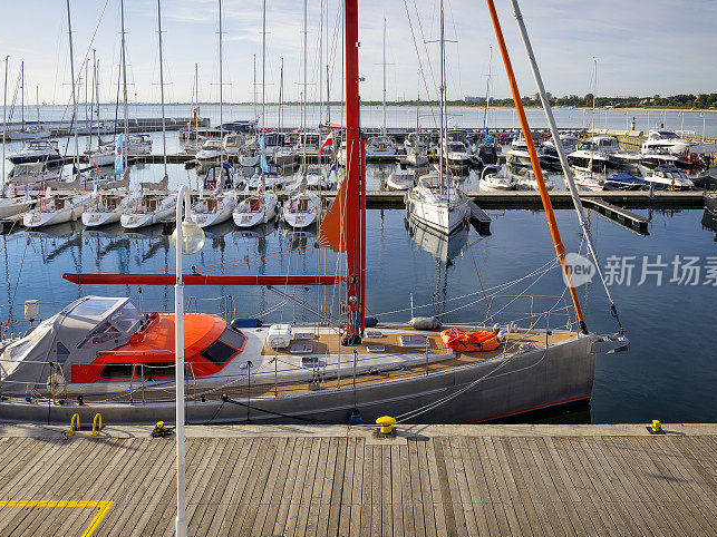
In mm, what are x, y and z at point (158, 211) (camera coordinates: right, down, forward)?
(-13452, -3871, 44800)

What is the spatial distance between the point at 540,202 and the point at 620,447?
139 ft

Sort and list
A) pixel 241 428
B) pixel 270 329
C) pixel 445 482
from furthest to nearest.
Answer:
pixel 270 329
pixel 241 428
pixel 445 482

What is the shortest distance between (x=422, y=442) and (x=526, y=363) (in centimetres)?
479

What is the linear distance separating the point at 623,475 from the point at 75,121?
50.6 metres

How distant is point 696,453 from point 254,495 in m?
7.99

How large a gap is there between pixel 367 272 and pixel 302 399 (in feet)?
64.9

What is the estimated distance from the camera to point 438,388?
15.3 m

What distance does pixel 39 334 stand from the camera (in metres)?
14.8

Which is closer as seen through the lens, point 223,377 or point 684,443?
point 684,443

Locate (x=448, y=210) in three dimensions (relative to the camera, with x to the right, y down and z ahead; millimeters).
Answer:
(5559, -3604, 40781)

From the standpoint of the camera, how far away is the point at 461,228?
42.6 m

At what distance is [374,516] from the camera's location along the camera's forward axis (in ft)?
33.2

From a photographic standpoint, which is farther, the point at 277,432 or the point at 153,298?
the point at 153,298

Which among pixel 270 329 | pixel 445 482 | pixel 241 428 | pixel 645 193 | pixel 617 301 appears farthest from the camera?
pixel 645 193

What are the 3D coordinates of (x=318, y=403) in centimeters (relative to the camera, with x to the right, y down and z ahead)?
(-89, 299, 1464)

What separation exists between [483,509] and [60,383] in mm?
9423

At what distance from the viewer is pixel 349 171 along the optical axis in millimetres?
15422

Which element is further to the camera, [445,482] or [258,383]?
[258,383]

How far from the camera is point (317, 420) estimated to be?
1475 centimetres

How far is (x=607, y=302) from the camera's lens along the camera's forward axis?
28.1 m

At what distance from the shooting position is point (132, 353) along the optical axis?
49.0 feet

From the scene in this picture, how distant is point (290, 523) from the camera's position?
9959 mm
